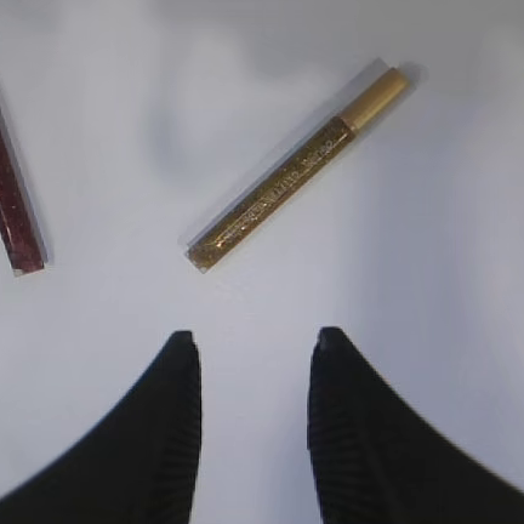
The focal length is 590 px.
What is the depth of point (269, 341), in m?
0.305
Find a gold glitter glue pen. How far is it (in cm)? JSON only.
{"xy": [345, 126], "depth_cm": 27.1}
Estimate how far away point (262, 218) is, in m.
0.283
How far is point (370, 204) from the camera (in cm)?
28.7
